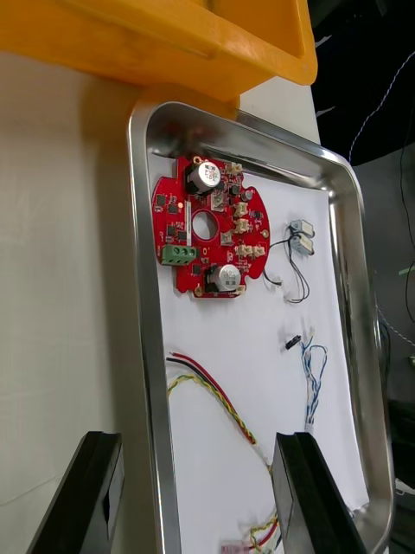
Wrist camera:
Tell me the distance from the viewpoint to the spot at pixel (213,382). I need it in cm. about 21.8 cm
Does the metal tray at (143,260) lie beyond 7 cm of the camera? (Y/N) Y
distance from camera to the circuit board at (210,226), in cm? about 23.1 cm
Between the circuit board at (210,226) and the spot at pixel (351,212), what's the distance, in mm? about 170 mm
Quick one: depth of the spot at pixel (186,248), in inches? about 8.2 in
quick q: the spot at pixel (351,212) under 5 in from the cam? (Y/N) N
